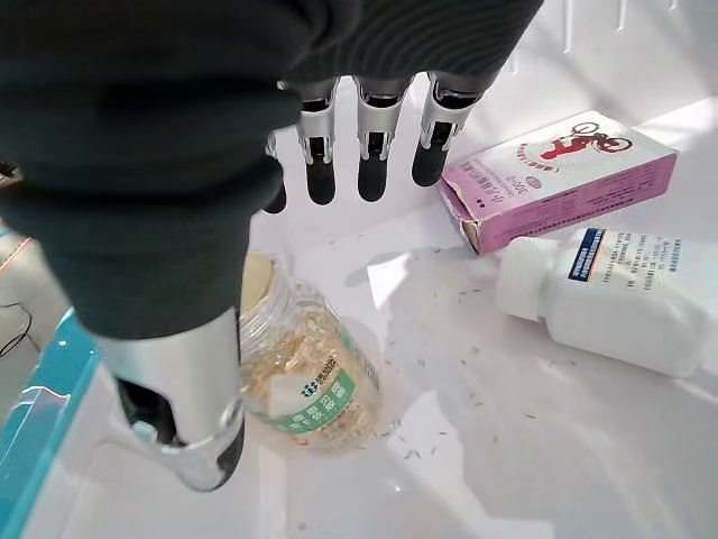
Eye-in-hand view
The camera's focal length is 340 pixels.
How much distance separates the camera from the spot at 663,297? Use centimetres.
11.6 centimetres.

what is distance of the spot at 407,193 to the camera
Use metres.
0.234 metres.

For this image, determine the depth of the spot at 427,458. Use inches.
5.7 inches.

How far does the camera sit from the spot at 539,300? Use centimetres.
14.5 centimetres.

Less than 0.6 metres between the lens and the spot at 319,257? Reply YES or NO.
YES.

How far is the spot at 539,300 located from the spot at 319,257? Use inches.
5.8 inches.

